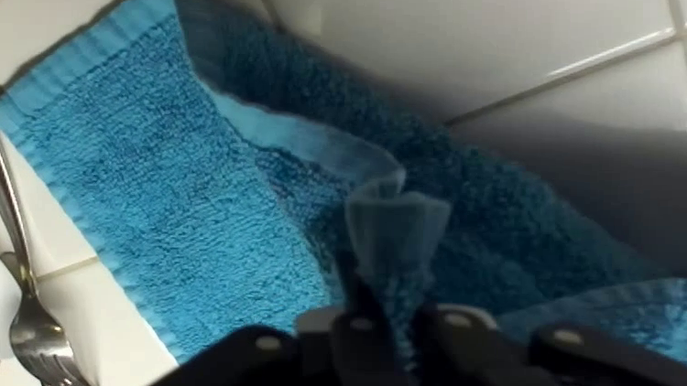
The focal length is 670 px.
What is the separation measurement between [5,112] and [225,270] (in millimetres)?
106

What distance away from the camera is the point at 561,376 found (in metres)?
0.122

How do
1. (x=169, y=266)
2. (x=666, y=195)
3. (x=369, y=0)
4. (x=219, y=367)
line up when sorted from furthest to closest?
(x=169, y=266) > (x=666, y=195) > (x=369, y=0) > (x=219, y=367)

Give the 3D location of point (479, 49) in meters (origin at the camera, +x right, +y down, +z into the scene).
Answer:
(0.043, -0.047, 0.228)

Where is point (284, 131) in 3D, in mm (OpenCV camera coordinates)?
(-18, -19, 204)

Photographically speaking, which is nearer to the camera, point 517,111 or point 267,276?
point 517,111

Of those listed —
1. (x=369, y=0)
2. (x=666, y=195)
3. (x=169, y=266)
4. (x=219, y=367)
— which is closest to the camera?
(x=219, y=367)

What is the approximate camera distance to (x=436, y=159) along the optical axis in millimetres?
237

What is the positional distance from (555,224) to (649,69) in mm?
56

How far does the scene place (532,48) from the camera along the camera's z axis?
0.745ft

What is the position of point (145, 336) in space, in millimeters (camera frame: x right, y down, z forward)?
(-91, 66, 299)

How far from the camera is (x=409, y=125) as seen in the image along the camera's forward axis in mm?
236

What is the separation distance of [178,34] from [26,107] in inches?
2.79

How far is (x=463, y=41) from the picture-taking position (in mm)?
227

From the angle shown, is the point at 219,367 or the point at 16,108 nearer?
the point at 219,367

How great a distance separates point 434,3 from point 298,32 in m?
0.045

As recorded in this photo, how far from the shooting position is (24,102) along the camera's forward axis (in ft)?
0.808

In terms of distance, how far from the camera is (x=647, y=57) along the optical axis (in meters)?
0.226

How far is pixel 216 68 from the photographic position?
0.224 metres

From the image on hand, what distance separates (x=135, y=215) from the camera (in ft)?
0.857

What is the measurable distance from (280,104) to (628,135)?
0.115 m

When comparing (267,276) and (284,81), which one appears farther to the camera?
(267,276)

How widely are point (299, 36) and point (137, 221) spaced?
9.9 cm
